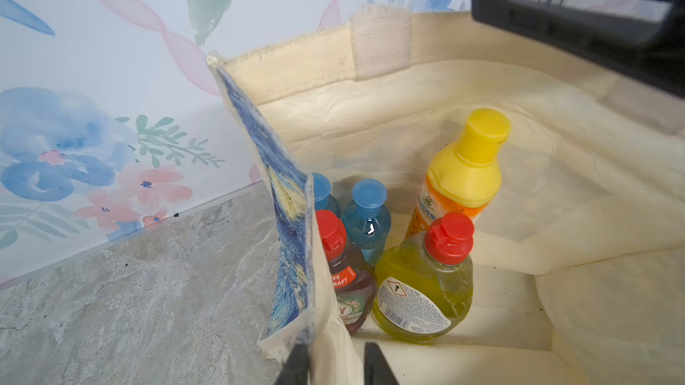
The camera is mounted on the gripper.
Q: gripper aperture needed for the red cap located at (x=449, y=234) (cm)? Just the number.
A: 3.0
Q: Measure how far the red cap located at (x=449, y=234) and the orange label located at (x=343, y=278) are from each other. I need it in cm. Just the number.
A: 8.3
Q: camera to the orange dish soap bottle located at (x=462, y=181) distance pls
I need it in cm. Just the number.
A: 20.4
